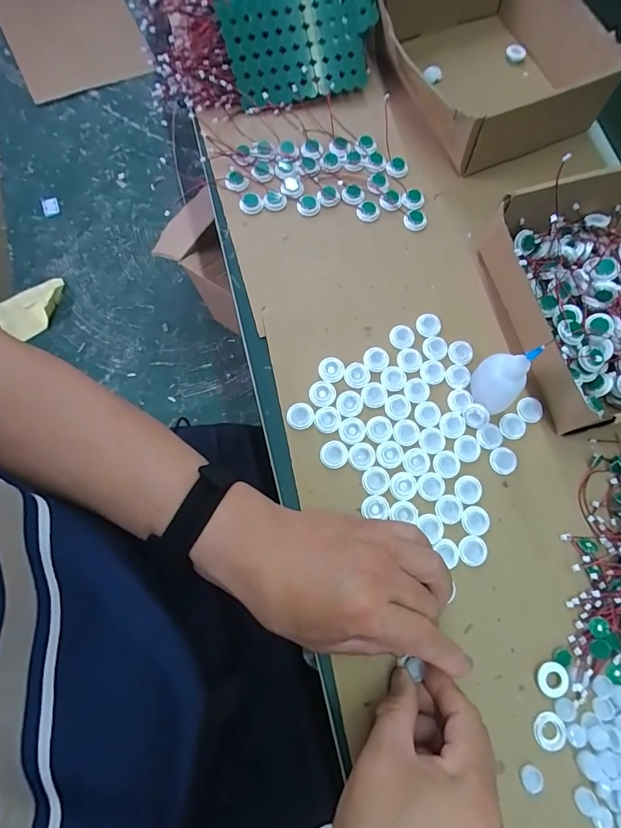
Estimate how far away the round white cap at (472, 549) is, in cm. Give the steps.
Edge pixels: (472, 535), (472, 567)
Actual span ~ 2.6 cm
Span in the image = 567 - 535 = 32 px
Focal length ~ 420 px
Distance from the camera = focal length * actual span / span in the image = 420 * 2.6 / 32 = 34.1 cm
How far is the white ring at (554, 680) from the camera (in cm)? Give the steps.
Edge pixels: (553, 661), (553, 699)
Actual span ~ 2.8 cm
Span in the image = 699 - 661 = 38 px
Distance from the camera = focal length * actual span / span in the image = 420 * 2.8 / 38 = 30.9 cm
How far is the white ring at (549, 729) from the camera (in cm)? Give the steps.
Edge pixels: (550, 711), (550, 752)
Actual span ~ 3.0 cm
Span in the image = 752 - 711 = 41 px
Distance from the camera = focal length * actual span / span in the image = 420 * 3.0 / 41 = 30.7 cm
